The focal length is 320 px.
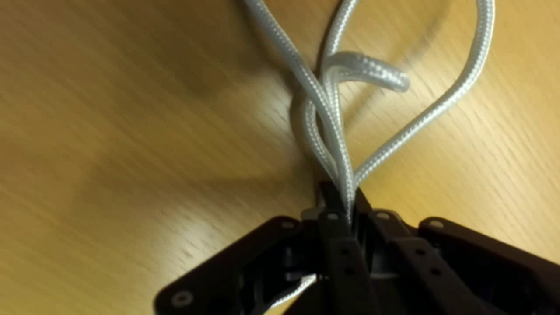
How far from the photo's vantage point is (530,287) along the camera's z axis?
9.4 centimetres

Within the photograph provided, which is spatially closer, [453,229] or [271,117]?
[453,229]

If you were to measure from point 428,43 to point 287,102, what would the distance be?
0.085 metres

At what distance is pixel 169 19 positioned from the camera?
0.146 m

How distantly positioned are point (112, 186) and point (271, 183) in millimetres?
81

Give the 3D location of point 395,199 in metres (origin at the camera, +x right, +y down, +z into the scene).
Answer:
(0.071, 0.025, 0.199)

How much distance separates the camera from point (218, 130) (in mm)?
164

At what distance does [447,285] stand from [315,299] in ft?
0.113

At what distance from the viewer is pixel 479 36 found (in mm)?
164

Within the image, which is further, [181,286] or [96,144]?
[96,144]

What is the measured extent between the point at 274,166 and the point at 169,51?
0.252 ft

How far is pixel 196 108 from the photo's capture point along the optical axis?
15.9 cm

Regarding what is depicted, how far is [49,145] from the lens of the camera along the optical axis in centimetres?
14.9

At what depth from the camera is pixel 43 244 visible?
160mm

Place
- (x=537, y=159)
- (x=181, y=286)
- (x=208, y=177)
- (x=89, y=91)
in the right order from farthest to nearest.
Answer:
(x=537, y=159) > (x=208, y=177) > (x=89, y=91) > (x=181, y=286)

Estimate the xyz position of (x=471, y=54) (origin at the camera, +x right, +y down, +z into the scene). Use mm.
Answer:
(99, -54, 167)

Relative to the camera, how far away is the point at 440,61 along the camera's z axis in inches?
7.09

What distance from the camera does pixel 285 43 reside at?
0.492 ft

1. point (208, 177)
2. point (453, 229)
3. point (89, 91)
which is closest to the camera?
point (453, 229)

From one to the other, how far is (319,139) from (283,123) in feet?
0.069

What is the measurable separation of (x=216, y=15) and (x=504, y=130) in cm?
18.5

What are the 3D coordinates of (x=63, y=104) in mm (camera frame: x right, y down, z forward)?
(-99, -25, 146)

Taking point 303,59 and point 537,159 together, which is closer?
point 303,59
